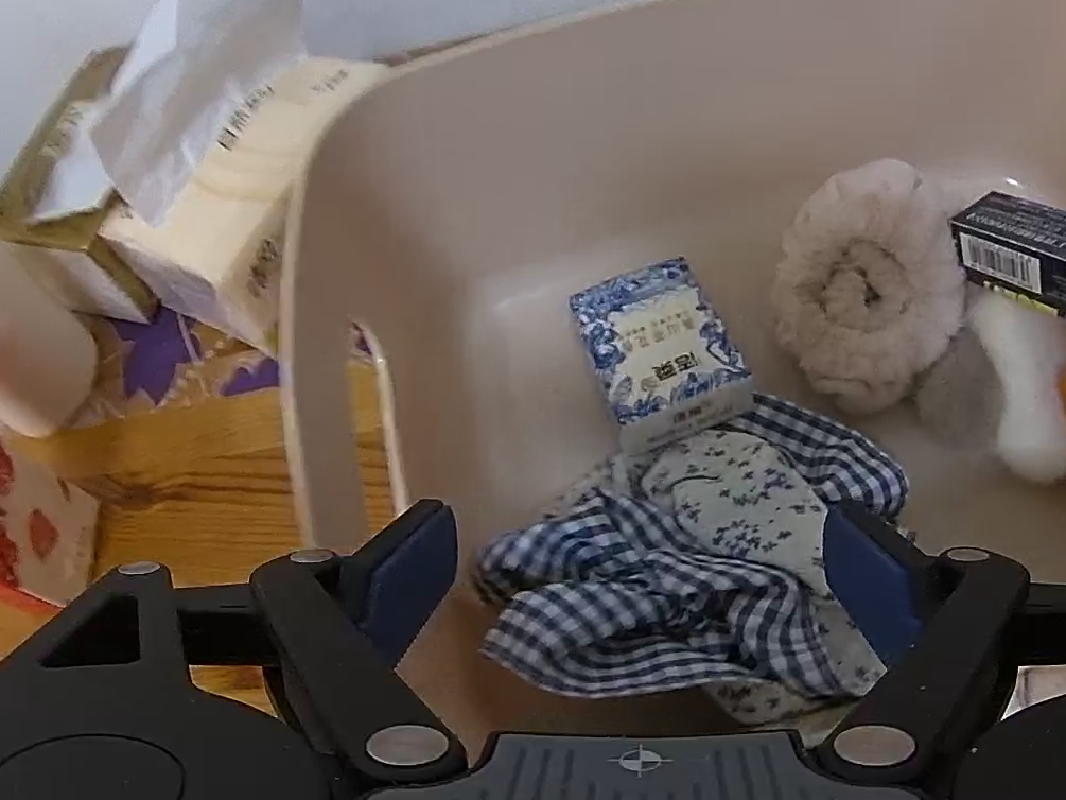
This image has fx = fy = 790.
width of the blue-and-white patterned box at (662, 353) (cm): 5
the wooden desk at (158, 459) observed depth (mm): 288
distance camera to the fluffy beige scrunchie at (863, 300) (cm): 26
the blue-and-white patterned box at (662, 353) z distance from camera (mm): 270
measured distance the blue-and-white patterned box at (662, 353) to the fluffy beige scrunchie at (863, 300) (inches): 3
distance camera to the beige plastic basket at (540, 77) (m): 0.23
